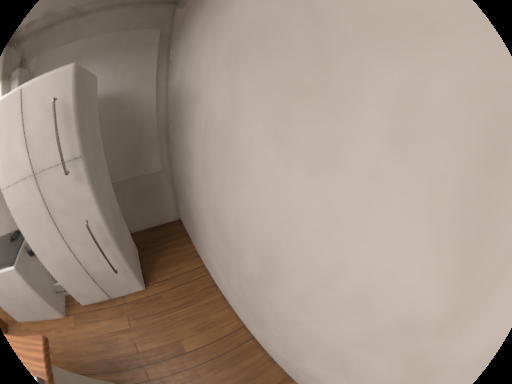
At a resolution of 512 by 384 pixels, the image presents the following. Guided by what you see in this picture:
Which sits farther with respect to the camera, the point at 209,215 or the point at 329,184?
the point at 209,215

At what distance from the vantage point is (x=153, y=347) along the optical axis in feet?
2.930

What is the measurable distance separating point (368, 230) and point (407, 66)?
1.018ft

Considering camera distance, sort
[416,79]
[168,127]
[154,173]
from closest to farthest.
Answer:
[416,79] < [168,127] < [154,173]

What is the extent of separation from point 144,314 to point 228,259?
46.83 inches

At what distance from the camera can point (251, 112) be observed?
50.5 cm

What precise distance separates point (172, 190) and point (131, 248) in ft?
3.246

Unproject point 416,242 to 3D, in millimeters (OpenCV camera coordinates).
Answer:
(284, 89, 207)

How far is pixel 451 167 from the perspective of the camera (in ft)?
0.458

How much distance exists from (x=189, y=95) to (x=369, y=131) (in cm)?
109.7

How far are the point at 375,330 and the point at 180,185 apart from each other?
1.965m

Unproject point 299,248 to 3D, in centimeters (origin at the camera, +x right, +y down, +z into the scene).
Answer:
(12.5, 16.3, 47.5)

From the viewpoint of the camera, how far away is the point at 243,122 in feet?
1.816

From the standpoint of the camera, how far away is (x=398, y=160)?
218mm

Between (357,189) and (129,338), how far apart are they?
1.988m

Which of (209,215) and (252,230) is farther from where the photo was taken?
(209,215)

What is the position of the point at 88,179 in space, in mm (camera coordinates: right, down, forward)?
(-1074, -80, 751)

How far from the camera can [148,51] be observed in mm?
1183

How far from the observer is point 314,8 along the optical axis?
218mm

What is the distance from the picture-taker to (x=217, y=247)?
116.6cm

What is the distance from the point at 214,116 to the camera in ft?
2.376

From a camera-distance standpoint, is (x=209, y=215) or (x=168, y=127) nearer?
(x=209, y=215)

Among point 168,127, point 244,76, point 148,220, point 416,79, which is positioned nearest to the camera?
point 416,79
